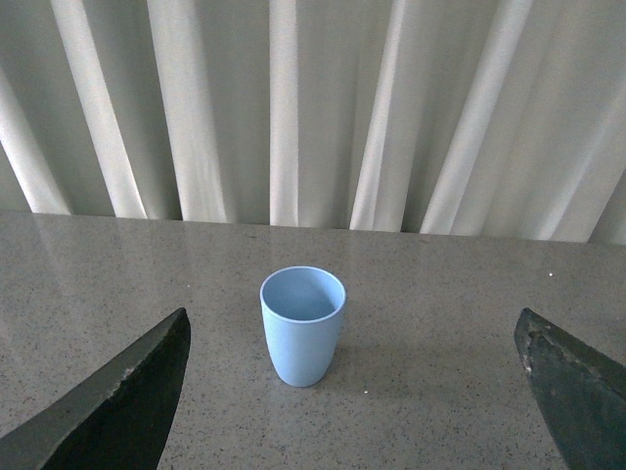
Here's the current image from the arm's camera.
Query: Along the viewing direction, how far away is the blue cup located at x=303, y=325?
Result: Looks like 32.7 cm.
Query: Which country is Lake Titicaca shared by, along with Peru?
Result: Bolivia
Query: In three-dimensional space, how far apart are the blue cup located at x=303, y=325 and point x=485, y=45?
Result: About 42.3 cm, straight-line.
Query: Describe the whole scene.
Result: A single light blue cup stands upright on a speckled grey-brown surface. Behind it hangs a pale, pleated curtain. Two dark gripper fingers reach in from the lower left and lower right.
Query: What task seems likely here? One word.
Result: Grasping
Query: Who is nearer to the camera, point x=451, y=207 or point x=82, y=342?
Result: Point x=82, y=342, by the look of it.
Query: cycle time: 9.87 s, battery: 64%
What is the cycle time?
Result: 9.87 s
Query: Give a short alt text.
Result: A light blue cup stands on a grey-brown surface in front of a pale curtain.
